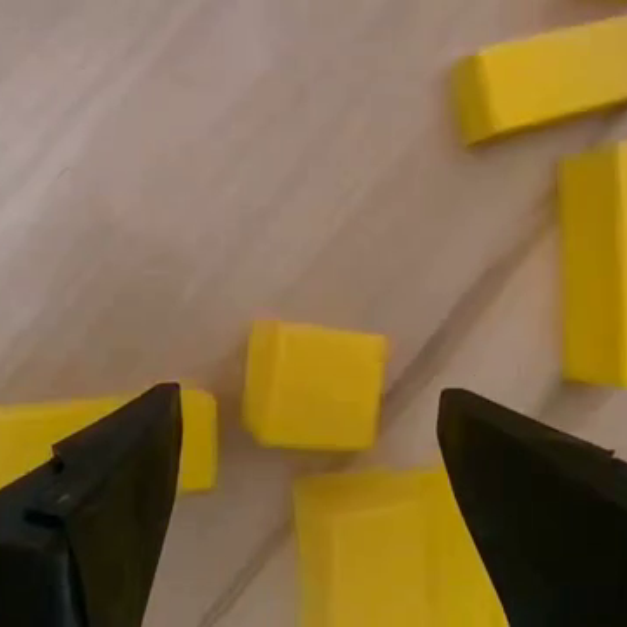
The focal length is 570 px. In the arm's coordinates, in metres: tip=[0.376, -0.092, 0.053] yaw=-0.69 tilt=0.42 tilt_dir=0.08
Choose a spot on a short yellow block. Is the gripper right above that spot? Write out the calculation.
Short yellow block: at (314, 384)
Where the gripper would land: (261, 390)
Gap right in the picture: about 0.013 m
Gap up in the picture: about 0.002 m
Picture right, in the arm's axes = (cos(yaw), sin(yaw)) = (cos(-0.69), sin(-0.69)) = (0.771, -0.637)
Picture up, in the arm's axes = (-sin(yaw), cos(yaw)) = (0.637, 0.771)
Move = gap right * picture right + gap up * picture up = 0.013 * (0.771, -0.637) + 0.002 * (0.637, 0.771) = (0.011, -0.007) m
Target = tip + move = (0.376, -0.092) + (0.011, -0.007) = (0.387, -0.099) m
Distance to move = sqrt(0.011^2 + (-0.007)^2) = 0.013 m
Lined up (within 0.02 m)? 0.013 < 0.02, so yes
